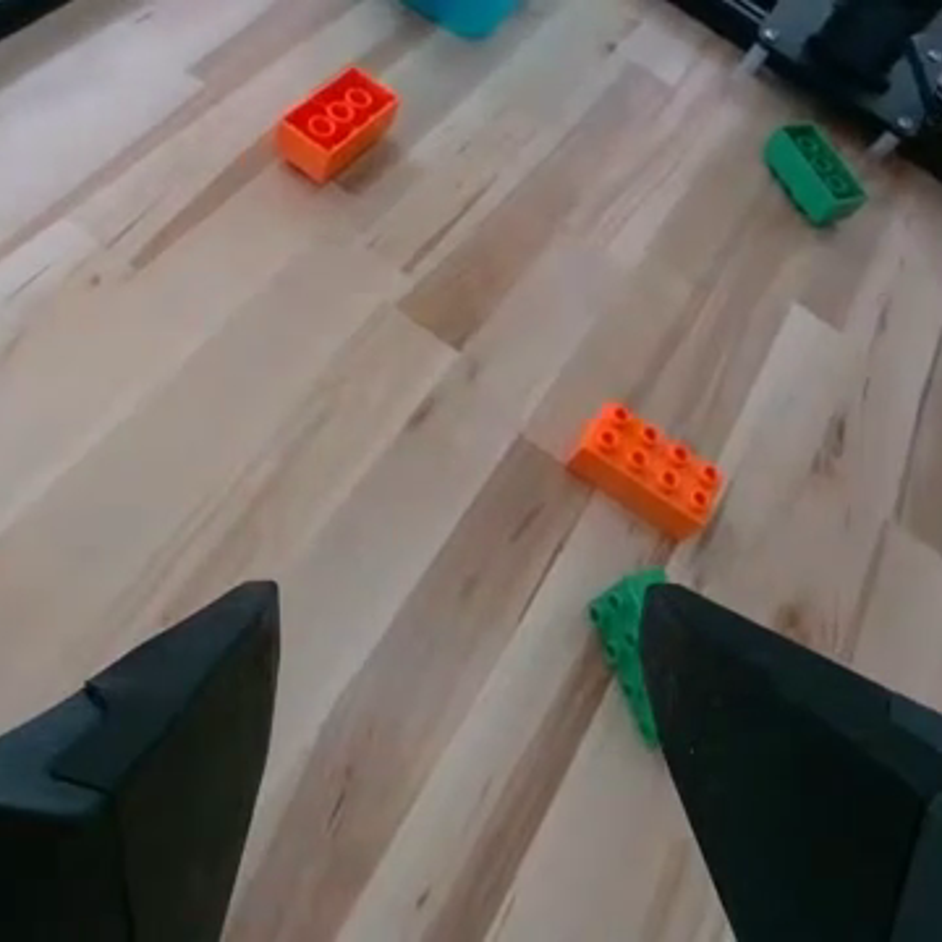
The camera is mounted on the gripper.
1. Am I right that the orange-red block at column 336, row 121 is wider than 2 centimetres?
yes
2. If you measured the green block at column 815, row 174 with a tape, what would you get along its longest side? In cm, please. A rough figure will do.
7 centimetres
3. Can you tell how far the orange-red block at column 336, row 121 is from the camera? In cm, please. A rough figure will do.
41 centimetres
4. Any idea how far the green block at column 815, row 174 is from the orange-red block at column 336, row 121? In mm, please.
292 millimetres
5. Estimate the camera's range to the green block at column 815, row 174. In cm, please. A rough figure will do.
50 centimetres
